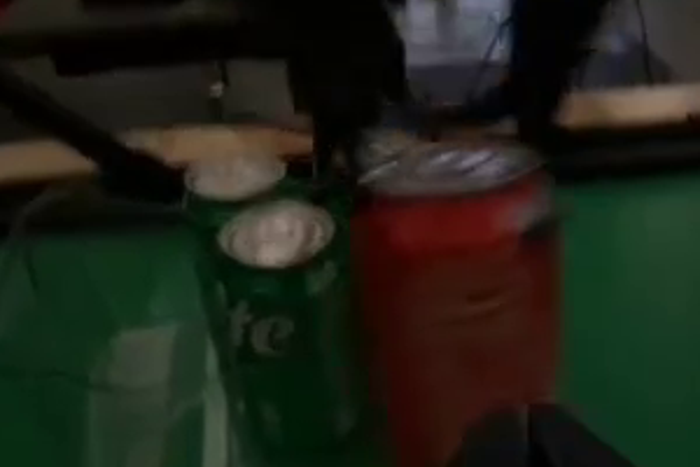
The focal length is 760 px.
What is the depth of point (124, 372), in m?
0.47
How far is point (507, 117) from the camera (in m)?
0.25
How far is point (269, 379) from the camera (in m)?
0.37
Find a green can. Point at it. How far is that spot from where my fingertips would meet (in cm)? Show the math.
Where the fingertips would meet: pixel (503, 434), depth ≈ 10.9 cm
Green can: pixel (288, 328), depth ≈ 35.3 cm
Ahead = object depth - fingertip depth = 35.3 - 10.9 = 24.4 cm
Right of the fingertips ≈ -7.6 cm
Down from the fingertips ≈ -0.8 cm
Distance = sqrt(ahead^2 + right^2 + down^2) = sqrt(24.4^2 + (-7.6)^2 + (-0.8)^2) = 25.6 cm
